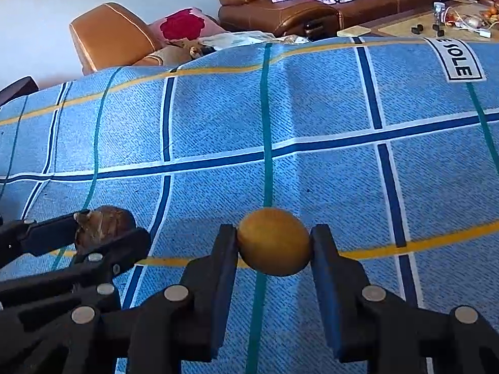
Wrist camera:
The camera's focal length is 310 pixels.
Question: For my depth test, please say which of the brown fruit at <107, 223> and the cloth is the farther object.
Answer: the cloth

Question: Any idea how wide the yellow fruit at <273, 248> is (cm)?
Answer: 2.6 centimeters

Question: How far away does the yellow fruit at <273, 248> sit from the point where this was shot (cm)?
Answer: 10.5 centimeters

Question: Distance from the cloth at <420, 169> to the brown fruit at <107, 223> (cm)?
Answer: 18.9 centimeters

